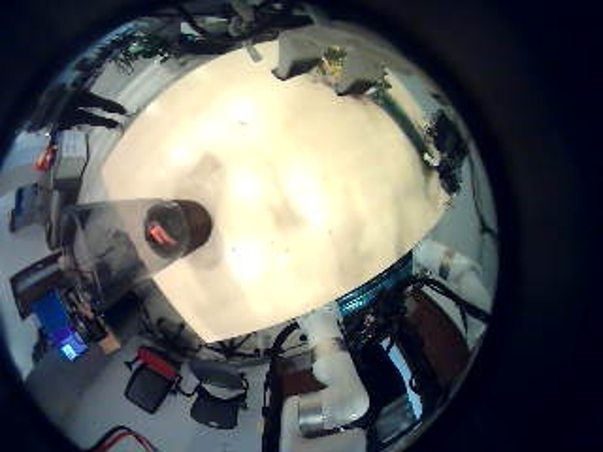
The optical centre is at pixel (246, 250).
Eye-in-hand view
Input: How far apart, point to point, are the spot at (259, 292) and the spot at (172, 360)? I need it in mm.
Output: 1520mm
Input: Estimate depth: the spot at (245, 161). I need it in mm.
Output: 261mm
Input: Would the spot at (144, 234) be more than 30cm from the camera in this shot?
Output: No
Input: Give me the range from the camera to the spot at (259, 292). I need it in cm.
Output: 34.4cm
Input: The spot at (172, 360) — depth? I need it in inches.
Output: 43.9in
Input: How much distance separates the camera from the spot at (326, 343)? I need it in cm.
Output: 26.2cm
